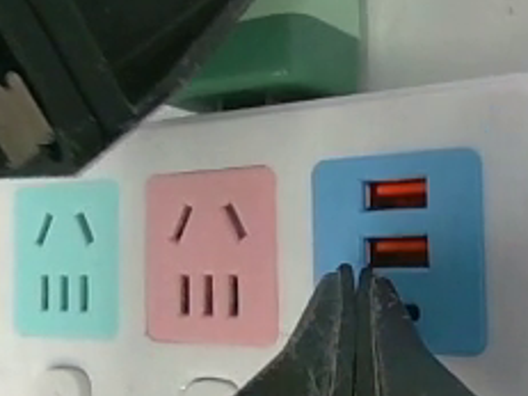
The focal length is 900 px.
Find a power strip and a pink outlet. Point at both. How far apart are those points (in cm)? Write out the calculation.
Power strip: pixel (83, 317), depth ~ 19.0 cm
Pink outlet: pixel (209, 220), depth ~ 17.4 cm
Gap across the image ~ 3.7 cm
Depth gap = 19.0 - 17.4 = 1.6 cm
Total distance = sqrt(gap across the image**2 + depth gap**2) = sqrt(3.7**2 + 1.6**2) = 4.0 cm
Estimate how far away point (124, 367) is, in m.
0.183
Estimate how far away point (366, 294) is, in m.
0.137
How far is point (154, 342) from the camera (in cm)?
17.9
